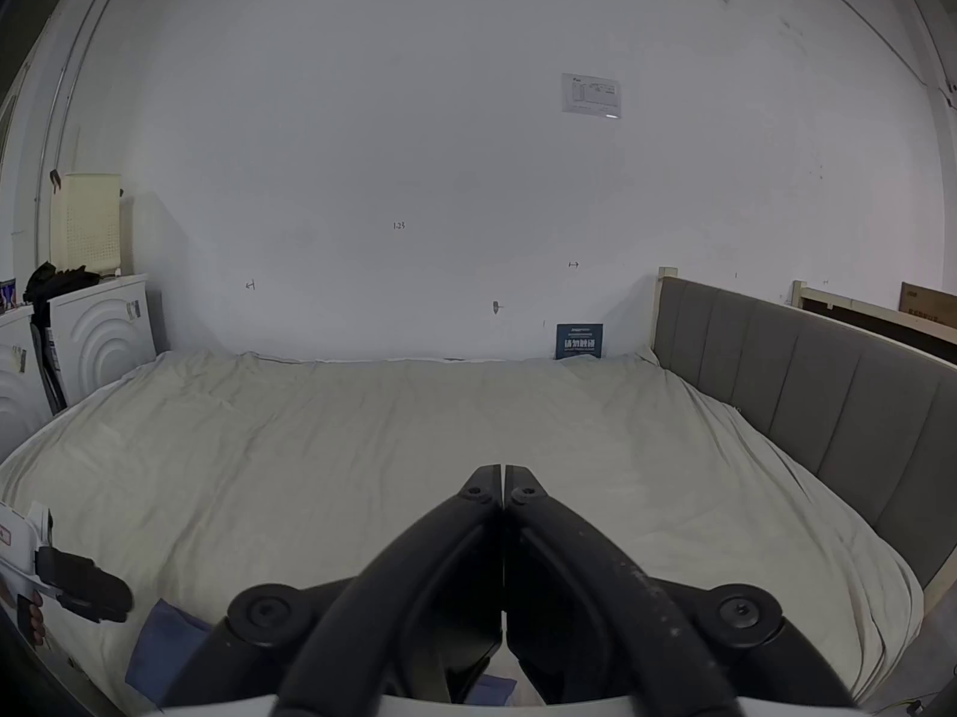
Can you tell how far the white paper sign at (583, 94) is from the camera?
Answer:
104.4 cm.
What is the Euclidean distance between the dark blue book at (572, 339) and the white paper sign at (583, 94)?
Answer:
91.0 cm.
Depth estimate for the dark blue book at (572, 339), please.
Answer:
124.0 cm.
